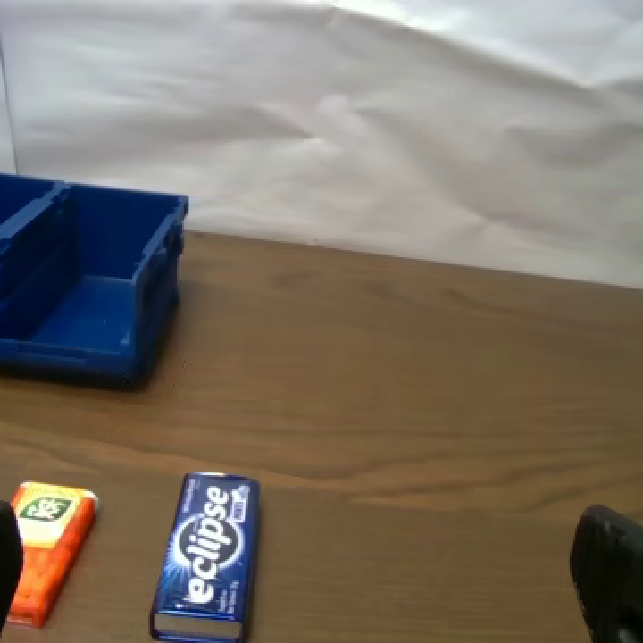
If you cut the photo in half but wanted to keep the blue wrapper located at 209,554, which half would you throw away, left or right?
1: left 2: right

2: right

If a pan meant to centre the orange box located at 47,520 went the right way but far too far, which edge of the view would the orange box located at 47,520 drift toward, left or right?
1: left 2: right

2: right

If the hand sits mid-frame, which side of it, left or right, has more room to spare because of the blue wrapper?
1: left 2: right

2: right

